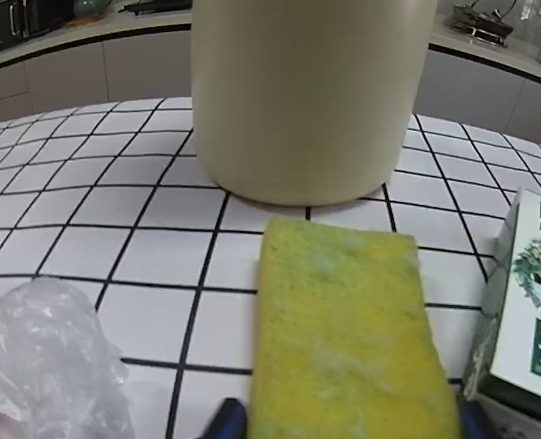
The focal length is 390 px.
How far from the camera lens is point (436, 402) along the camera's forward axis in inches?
3.81

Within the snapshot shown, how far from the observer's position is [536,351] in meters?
0.093

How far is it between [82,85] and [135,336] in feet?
5.350

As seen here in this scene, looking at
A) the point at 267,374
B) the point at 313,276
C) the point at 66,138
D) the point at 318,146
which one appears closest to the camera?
the point at 267,374

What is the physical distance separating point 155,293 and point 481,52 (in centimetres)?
149.5

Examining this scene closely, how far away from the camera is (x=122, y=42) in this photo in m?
1.315

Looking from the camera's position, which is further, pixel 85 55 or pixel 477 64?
pixel 85 55

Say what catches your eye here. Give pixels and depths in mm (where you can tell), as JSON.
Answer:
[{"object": "cream jug", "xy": [315, 38], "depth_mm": 157}, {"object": "crinkled clear plastic bag", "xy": [25, 400]}]

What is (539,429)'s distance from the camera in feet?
0.282

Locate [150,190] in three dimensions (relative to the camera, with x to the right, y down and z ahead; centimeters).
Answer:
(-7.3, -2.0, 22.5)

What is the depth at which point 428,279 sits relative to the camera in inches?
6.56

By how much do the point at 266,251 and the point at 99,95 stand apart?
63.15 inches

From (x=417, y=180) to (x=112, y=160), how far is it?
210mm

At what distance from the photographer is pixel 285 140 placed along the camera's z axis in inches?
7.36

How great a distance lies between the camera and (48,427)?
70 mm

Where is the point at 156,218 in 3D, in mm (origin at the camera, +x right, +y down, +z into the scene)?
(-62, -2, 202)

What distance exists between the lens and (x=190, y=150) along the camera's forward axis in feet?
0.856

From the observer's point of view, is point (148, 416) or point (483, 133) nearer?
point (148, 416)
